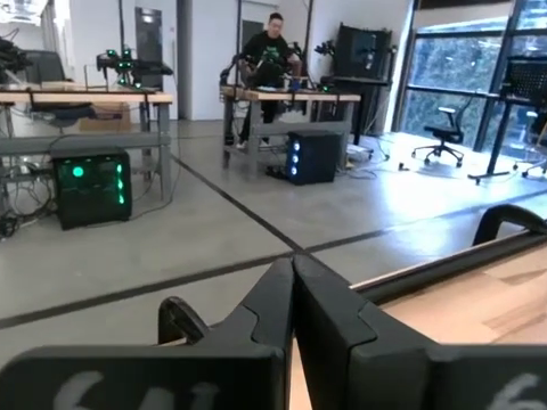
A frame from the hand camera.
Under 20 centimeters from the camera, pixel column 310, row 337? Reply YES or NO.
YES
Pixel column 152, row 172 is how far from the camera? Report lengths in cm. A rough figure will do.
That's 310 centimeters.
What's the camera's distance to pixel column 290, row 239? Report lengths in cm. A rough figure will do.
I'd estimate 243 centimeters.
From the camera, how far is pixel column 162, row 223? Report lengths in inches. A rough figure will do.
I'd say 98 inches.
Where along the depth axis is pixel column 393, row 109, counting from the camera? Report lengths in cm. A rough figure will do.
It's about 568 centimeters away.
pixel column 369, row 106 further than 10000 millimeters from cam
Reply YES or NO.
NO
